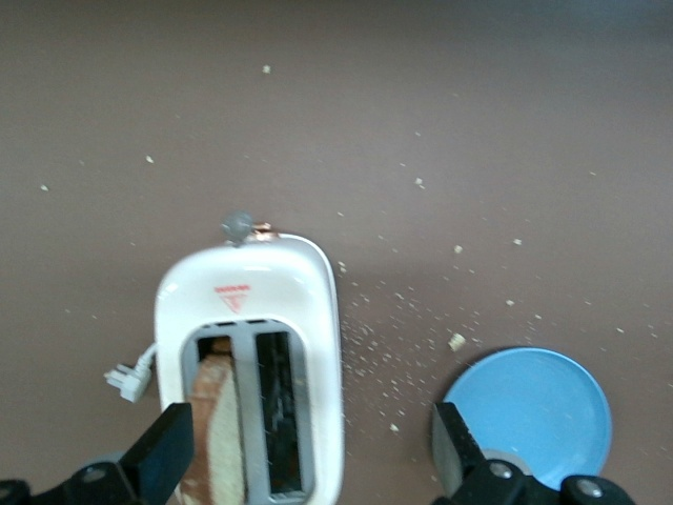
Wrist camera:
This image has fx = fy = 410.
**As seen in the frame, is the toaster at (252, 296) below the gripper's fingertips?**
No.

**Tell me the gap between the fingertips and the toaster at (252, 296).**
5.3 in.

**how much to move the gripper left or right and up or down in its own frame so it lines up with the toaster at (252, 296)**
2.0 in to the left and 1.0 in up.

